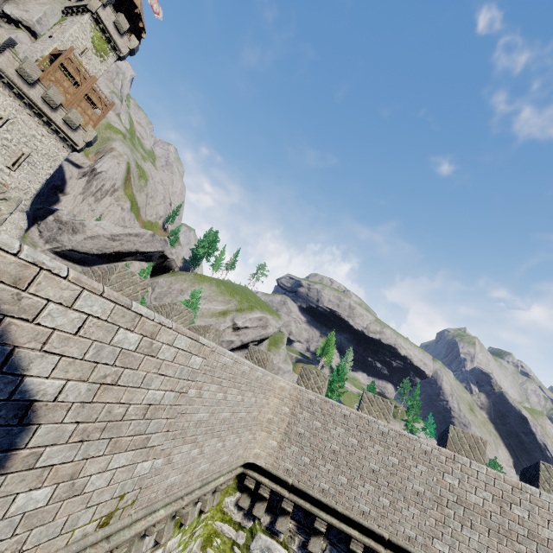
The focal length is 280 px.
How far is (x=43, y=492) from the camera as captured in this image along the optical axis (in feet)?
8.21

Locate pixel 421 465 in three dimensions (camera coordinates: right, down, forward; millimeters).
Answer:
(3995, 5212, 7633)

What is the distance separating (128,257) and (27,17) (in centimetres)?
6220

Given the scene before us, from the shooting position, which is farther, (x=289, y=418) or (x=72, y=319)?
(x=289, y=418)

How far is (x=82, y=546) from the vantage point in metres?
3.04

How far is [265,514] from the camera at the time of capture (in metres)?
8.30

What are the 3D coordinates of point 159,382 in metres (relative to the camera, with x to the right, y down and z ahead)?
(-1.52, 1.37, 3.59)

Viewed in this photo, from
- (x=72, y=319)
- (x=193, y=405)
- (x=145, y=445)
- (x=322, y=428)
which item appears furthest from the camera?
(x=322, y=428)

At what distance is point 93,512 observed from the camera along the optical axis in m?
3.14

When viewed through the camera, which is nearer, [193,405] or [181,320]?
[193,405]

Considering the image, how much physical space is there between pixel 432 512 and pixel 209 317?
42.7m

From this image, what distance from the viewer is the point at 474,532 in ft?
22.5

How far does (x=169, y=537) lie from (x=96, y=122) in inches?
1717

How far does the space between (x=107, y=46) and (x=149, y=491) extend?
50904 mm

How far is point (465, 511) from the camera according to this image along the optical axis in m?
7.05

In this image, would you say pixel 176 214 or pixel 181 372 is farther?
pixel 176 214

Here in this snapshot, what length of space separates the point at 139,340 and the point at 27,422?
3.57 feet

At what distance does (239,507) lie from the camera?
8.47 metres

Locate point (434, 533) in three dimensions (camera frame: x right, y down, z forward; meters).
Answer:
(3.99, 6.51, 7.00)

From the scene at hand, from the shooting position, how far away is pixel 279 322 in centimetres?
5838

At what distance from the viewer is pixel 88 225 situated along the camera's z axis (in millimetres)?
40031

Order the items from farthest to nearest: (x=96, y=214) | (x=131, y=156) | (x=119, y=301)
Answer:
(x=131, y=156) → (x=96, y=214) → (x=119, y=301)

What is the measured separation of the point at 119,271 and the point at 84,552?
581 centimetres
